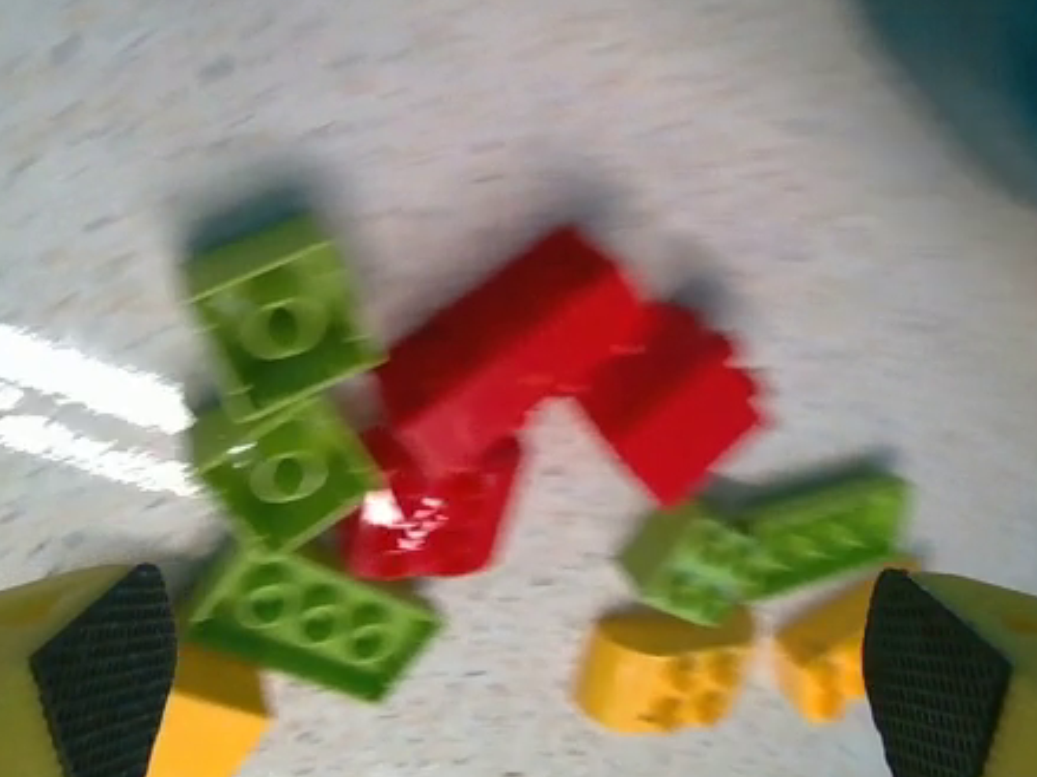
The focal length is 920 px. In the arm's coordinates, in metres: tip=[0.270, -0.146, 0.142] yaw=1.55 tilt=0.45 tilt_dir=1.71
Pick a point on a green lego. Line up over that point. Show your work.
Green lego: at (294, 615)
Spot straight below the gripper: (286, 249)
Error right in the picture ≈ -0.007 m
Error up in the picture ≈ -0.103 m
Picture right, in the arm's axes = (cos(yaw), sin(yaw)) = (cos(1.55), sin(1.55)) = (0.021, 1.000)
Picture up, in the arm's axes = (-sin(yaw), cos(yaw)) = (-1.000, 0.021)
Move = error right × picture right + error up × picture up = -0.007 × (0.021, 1.000) + (-0.103) × (-1.000, 0.021) = (0.103, -0.009) m
New position = tip + move = (0.270, -0.146) + (0.103, -0.009) = (0.373, -0.155) m
Distance to move = √(0.103² + (-0.009)²) = 0.103 m
Lined up before the move (within 0.02 m)? 0.103 ≥ 0.02, so no
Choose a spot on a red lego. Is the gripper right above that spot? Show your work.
Red lego: at (672, 407)
Spot straight below the gripper: (286, 249)
Error right in the picture ≈ 0.087 m
Error up in the picture ≈ -0.052 m
Picture right, in the arm's axes = (cos(yaw), sin(yaw)) = (cos(1.55), sin(1.55)) = (0.021, 1.000)
Picture up, in the arm's axes = (-sin(yaw), cos(yaw)) = (-1.000, 0.021)
Move = error right × picture right + error up × picture up = 0.087 × (0.021, 1.000) + (-0.052) × (-1.000, 0.021) = (0.054, 0.086) m
New position = tip + move = (0.270, -0.146) + (0.054, 0.086) = (0.324, -0.060) m
Distance to move = √(0.054² + 0.086²) = 0.102 m
Lined up (within 0.02 m)? 0.102 ≥ 0.02, so no
